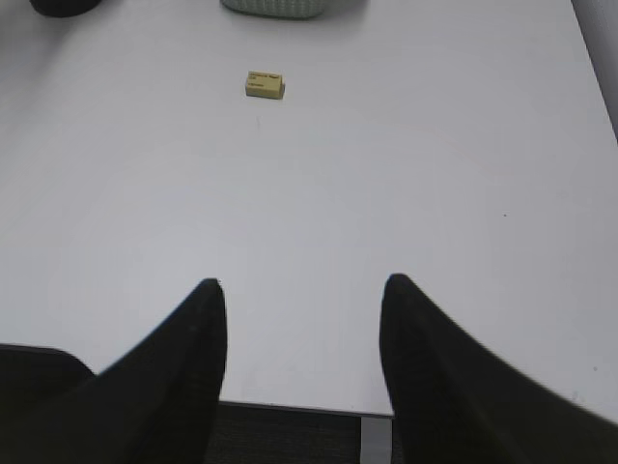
Relative to my gripper, is the eraser @ <263, 84> on the left or the right? -> left
how far is the eraser @ <263, 84> in front of gripper along the direction its pointing -> 35 centimetres
